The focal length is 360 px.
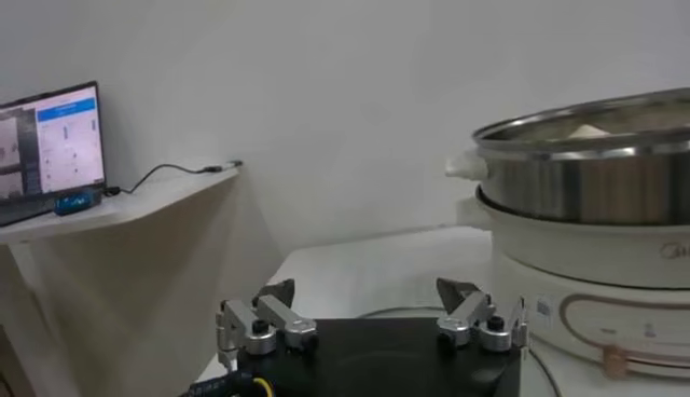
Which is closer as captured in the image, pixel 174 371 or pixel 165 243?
pixel 165 243

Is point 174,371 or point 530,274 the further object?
point 174,371

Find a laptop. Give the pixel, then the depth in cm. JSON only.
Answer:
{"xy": [49, 146], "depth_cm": 80.3}

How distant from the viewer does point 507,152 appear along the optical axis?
337mm

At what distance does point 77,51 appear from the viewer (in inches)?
31.27

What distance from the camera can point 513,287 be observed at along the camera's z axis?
387 mm

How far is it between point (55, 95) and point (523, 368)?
40.87 inches

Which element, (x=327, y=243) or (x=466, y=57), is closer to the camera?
(x=466, y=57)

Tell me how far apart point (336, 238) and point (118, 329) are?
697mm

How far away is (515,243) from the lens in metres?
0.365

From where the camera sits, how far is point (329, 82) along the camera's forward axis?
2.380ft

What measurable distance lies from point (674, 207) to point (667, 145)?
46 millimetres

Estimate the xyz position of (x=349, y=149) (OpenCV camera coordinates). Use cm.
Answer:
(1.0, -11.6, 75.7)

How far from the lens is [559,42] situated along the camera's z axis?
0.636 metres

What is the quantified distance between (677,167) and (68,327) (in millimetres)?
1343

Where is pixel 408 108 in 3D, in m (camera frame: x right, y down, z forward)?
(0.126, -0.192, 0.714)

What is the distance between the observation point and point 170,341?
0.974 metres

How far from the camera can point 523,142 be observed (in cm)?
31.7
